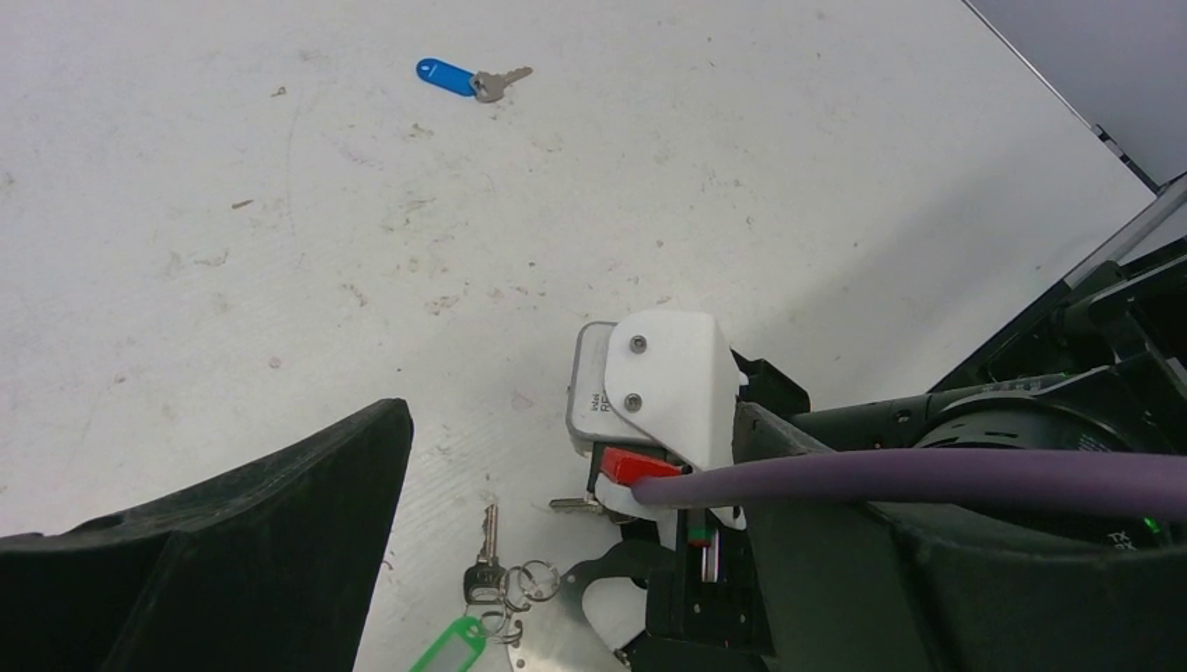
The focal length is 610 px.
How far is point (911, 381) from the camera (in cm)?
43.4
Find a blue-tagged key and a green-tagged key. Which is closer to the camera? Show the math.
Blue-tagged key: at (438, 73), depth ≈ 44.4 cm
Green-tagged key: at (459, 644), depth ≈ 31.3 cm
Comparison: 31.3 < 44.4
Answer: green-tagged key
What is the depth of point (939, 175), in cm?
51.9
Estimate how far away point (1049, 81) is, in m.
0.651
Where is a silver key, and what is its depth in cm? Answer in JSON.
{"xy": [487, 84], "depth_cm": 45.0}
